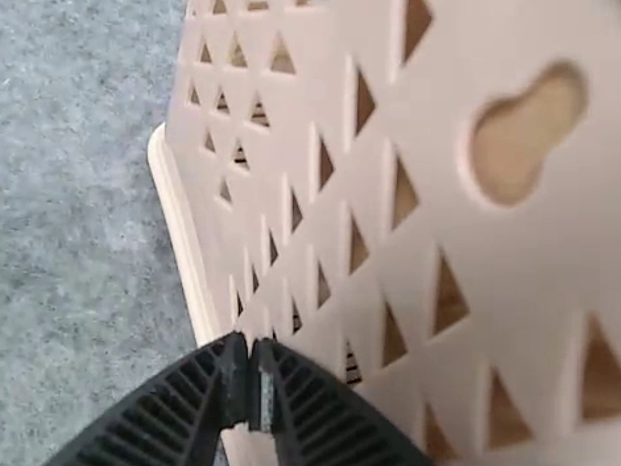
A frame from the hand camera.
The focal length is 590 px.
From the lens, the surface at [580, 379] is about 6.6cm away.
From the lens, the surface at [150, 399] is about 10.2cm away.
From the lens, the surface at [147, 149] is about 20.9cm away.
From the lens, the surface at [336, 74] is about 9.7cm away.
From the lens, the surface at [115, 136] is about 20.8cm away.
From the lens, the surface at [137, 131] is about 21.1cm away.
